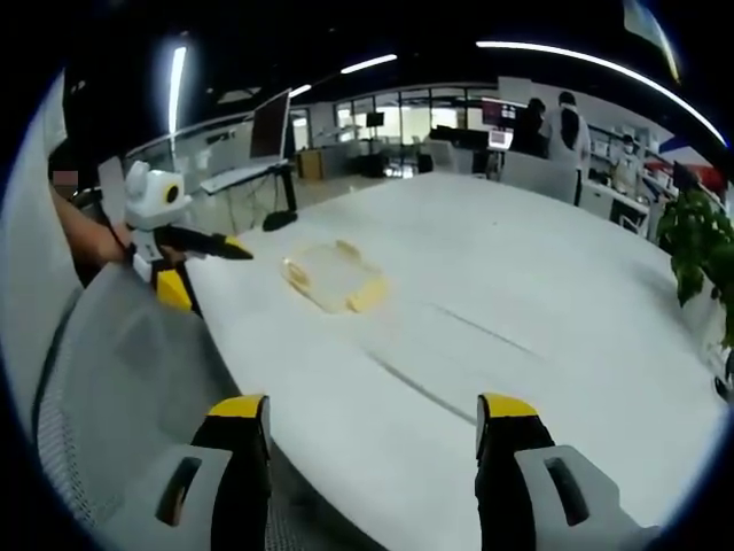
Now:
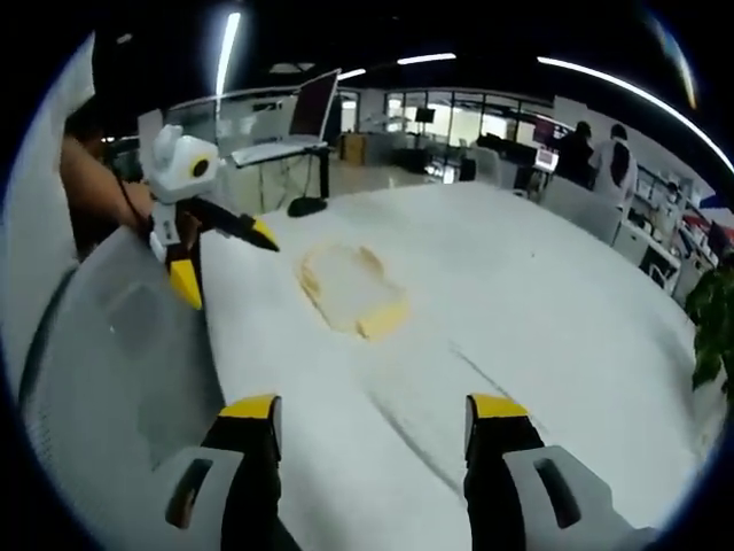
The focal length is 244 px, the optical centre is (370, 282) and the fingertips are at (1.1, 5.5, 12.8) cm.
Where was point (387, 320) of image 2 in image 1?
[373, 296]
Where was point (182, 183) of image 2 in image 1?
[158, 209]
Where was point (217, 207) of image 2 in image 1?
[189, 231]
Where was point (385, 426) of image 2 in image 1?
[386, 375]
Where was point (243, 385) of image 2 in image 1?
[252, 371]
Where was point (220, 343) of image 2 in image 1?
[224, 340]
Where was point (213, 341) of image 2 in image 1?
[217, 339]
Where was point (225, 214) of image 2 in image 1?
[198, 236]
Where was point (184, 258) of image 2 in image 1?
[169, 269]
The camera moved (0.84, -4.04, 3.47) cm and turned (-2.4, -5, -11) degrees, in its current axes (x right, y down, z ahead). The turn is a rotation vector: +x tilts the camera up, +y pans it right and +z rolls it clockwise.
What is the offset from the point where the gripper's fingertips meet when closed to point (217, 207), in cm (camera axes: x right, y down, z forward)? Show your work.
Same point in image 1: (189, 231)
Lens distortion: too large to triangulate
Depth ≈ 24.1 cm
Right of the camera ≈ -18.4 cm
Down from the camera ≈ -9.1 cm
Offset = (right, down, depth) − fingertips = (-18.4, -9.1, 24.1) − (1.1, 5.5, 12.8) = (-19.5, -14.6, 11.3) cm
Between the fingers? no
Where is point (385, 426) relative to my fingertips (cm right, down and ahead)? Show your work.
Same point in image 1: (386, 375)
Lens distortion: too large to triangulate
Depth ≈ 18.8 cm
Right of the camera ≈ 1.4 cm
Down from the camera ≈ 12.7 cm
Offset = (right, down, depth) − fingertips = (1.4, 12.7, 18.8) − (1.1, 5.5, 12.8) = (0.3, 7.2, 6.0) cm
Between the fingers? no
